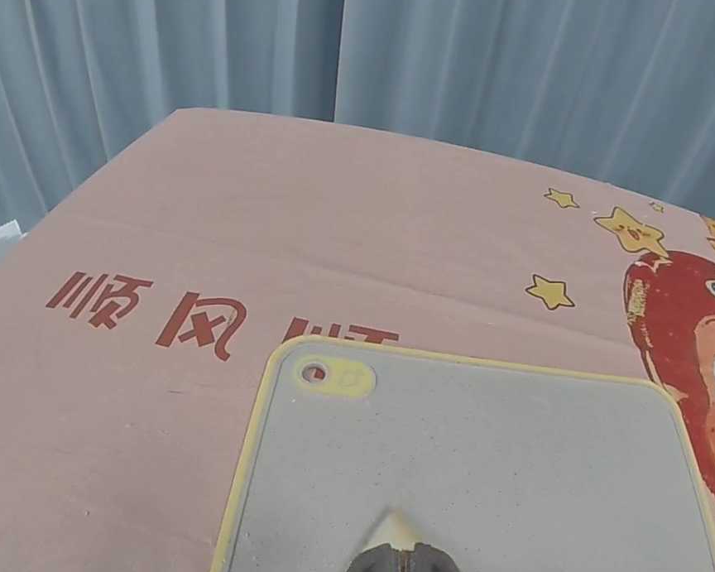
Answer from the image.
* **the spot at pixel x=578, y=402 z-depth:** 229 millimetres
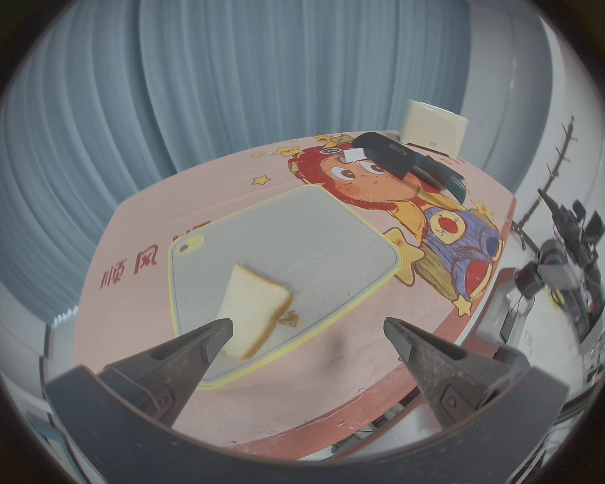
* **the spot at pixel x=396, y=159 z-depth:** 285 millimetres
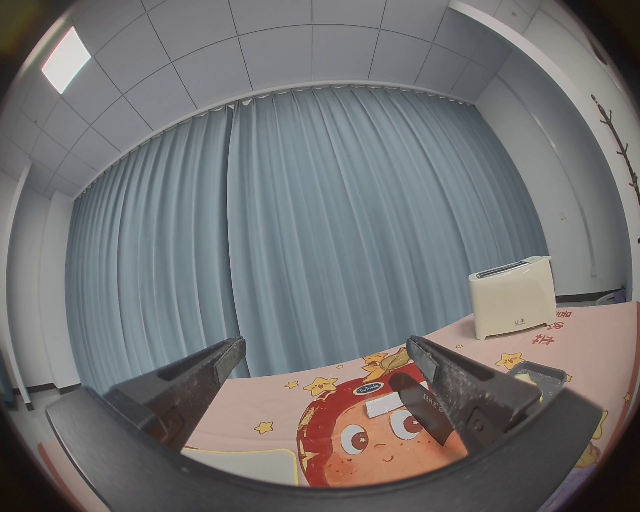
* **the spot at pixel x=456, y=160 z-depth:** 1179 millimetres
